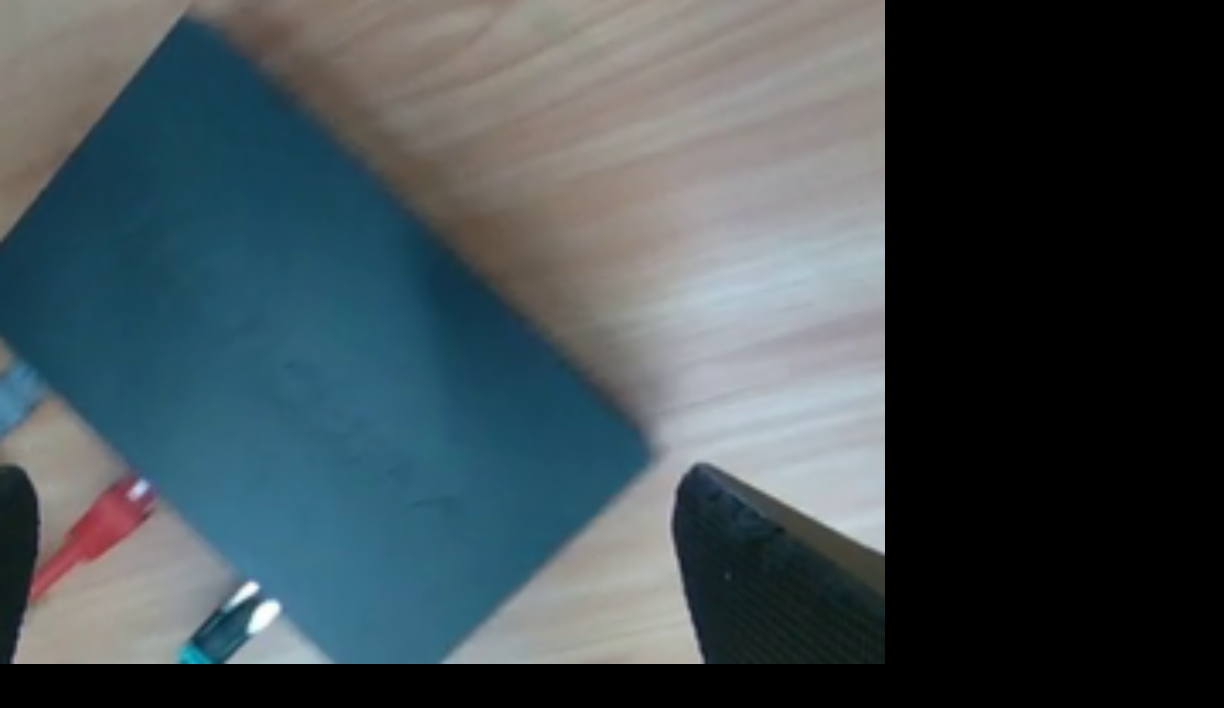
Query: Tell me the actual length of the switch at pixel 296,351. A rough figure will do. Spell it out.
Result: sixteen centimetres
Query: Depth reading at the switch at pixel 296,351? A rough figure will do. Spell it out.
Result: twenty-six centimetres
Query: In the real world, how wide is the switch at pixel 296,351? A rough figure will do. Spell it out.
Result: ten centimetres
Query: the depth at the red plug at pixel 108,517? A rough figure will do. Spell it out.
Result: twenty-nine centimetres
